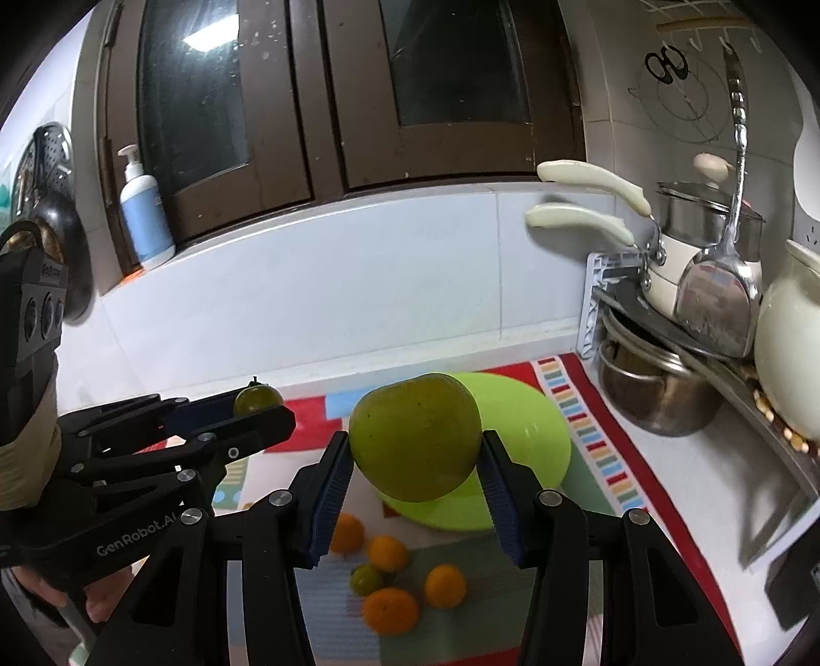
Input: Does the green apple at <414, 431> surpass 10 centimeters in width? Reply YES or NO.
Output: NO
Input: In this picture, how far from the camera is the plate at <531, 426>? Answer in centimeters. A rough figure will do. Just the number.
Output: 33
Input: In terms of depth, which comes first from the camera: the green apple at <414, 431> or the orange at <391, 609>?
Output: green apple
Input: Q: distance between the green apple at <414, 431> and the plate at <531, 426>? Answer in centimeters. A rough figure will do. Just the number.
Output: 28
